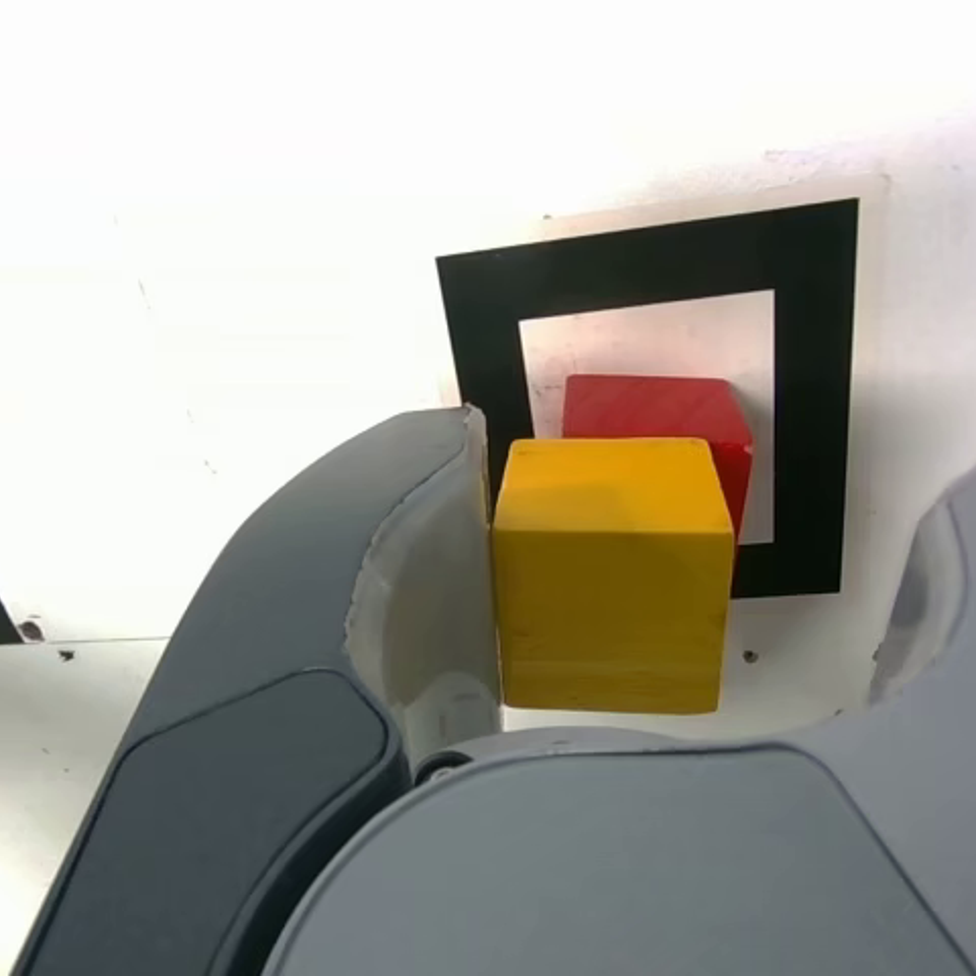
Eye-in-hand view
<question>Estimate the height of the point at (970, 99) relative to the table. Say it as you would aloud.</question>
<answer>zero centimetres</answer>
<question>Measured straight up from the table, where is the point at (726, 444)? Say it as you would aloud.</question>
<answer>four centimetres</answer>
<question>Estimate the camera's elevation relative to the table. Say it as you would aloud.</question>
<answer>twenty centimetres</answer>
